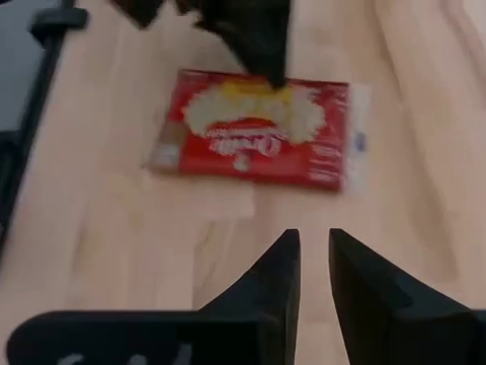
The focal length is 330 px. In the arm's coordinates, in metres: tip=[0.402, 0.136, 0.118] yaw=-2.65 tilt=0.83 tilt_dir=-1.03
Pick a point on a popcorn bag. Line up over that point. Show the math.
Popcorn bag: pixel (249, 132)
Going straight down, the gripper lands at: (312, 296)
Offset right in the image ≈ -0.049 m
Offset up in the image ≈ 0.132 m
Image right, in the arm's axes = (cos(yaw), sin(yaw)) = (cos(-2.65), sin(-2.65)) = (-0.882, -0.472)
Image up, in the arm's axes = (-sin(yaw), cos(yaw)) = (0.472, -0.882)
Move = offset right × image right + offset up × image up = -0.049 × (-0.882, -0.472) + 0.132 × (0.472, -0.882) = (0.106, -0.093) m
Target = tip + move = (0.402, 0.136) + (0.106, -0.093) = (0.508, 0.043) m
Distance to move = √(0.106² + (-0.093)²) = 0.141 m
Lined up before moving (within 0.02 m)? 0.141 ≥ 0.02, so no
